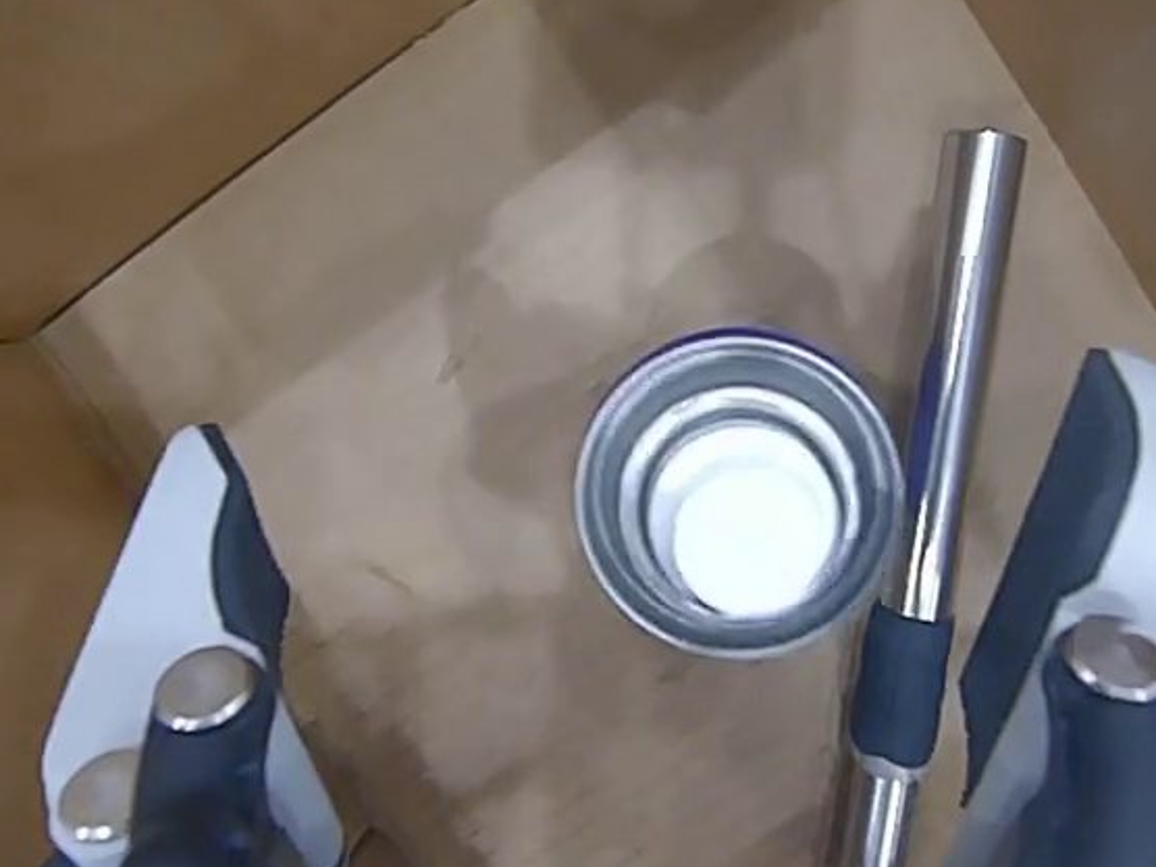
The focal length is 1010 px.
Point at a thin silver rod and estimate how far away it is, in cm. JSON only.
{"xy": [978, 184], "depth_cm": 20.5}
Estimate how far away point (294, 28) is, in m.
0.183
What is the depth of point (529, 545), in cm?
23.4
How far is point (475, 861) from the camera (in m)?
0.240
